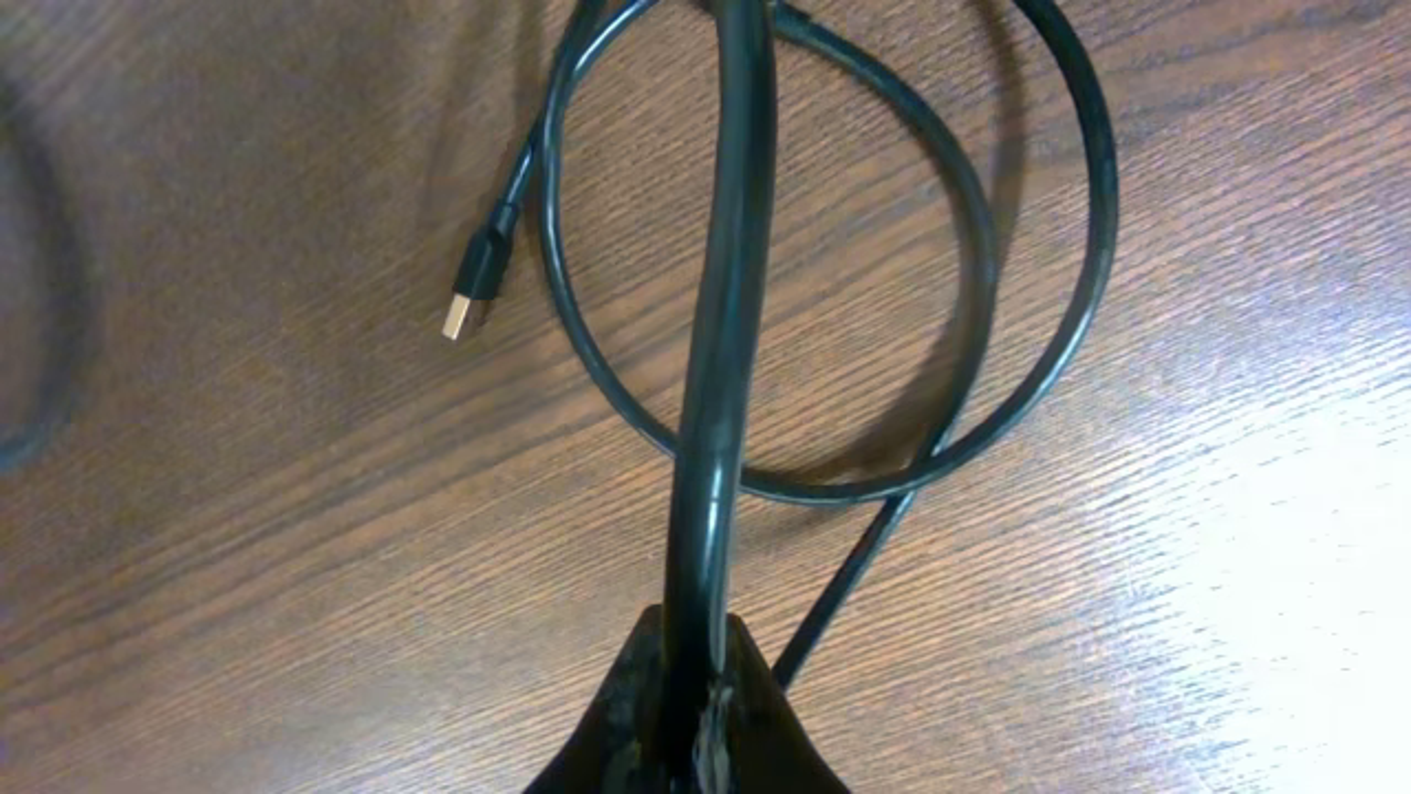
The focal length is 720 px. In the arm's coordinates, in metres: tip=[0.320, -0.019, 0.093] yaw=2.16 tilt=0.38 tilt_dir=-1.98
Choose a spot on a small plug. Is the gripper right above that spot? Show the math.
Small plug: at (492, 241)
Where the gripper would land: (780, 486)
Offset right in the picture ≈ -0.079 m
Offset up in the picture ≈ 0.065 m
Picture right, in the arm's axes = (cos(yaw), sin(yaw)) = (cos(2.16), sin(2.16)) = (-0.556, 0.831)
Picture up, in the arm's axes = (-sin(yaw), cos(yaw)) = (-0.831, -0.556)
Move = offset right × picture right + offset up × picture up = -0.079 × (-0.556, 0.831) + 0.065 × (-0.831, -0.556) = (-0.010, -0.102) m
Target = tip + move = (0.320, -0.019) + (-0.010, -0.102) = (0.310, -0.121) m
Length of the move = √((-0.010)² + (-0.102)²) = 0.102 m
Lined up (within 0.02 m)? 0.102 ≥ 0.02, so no
